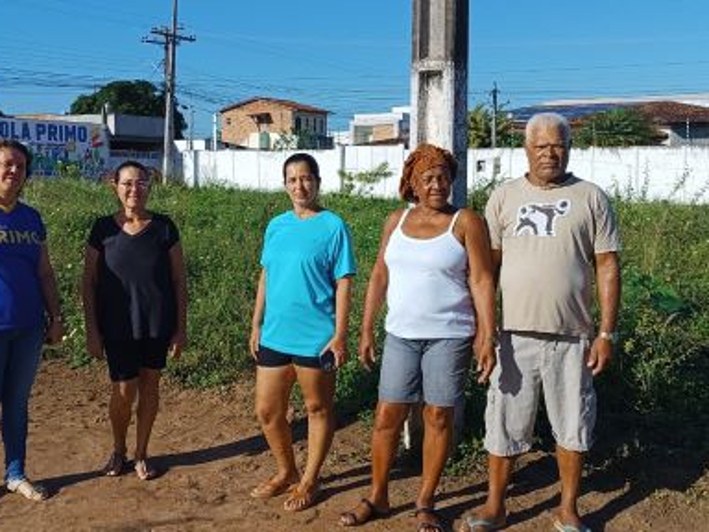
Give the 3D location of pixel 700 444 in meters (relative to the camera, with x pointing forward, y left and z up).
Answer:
(4.12, -1.59, -0.82)

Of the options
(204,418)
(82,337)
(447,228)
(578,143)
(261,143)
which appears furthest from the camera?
(261,143)

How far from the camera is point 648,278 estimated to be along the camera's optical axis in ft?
20.8

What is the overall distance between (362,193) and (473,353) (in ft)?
57.9

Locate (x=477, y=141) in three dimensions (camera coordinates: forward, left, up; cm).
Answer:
(3509, -482, 490)

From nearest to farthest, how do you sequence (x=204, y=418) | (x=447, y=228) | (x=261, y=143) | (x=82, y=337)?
(x=447, y=228) → (x=204, y=418) → (x=82, y=337) → (x=261, y=143)

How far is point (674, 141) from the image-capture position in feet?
118

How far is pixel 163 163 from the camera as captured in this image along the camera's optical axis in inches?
1318

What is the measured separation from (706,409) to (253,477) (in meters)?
2.29

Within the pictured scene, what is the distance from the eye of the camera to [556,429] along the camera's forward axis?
11.0ft

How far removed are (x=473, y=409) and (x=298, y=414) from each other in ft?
3.51

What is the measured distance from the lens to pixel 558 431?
3360mm

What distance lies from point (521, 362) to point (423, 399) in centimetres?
39

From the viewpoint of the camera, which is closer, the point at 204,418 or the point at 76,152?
the point at 204,418

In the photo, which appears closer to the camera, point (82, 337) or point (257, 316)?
point (257, 316)

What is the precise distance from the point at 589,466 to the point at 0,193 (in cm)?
278

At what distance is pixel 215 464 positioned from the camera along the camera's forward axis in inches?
166

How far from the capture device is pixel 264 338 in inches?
142

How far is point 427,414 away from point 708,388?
2247 mm

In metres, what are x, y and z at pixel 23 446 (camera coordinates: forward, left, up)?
(3.84, 1.45, -0.79)

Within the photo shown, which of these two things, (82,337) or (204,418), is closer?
(204,418)

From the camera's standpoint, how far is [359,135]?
190 ft

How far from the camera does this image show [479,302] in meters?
3.22
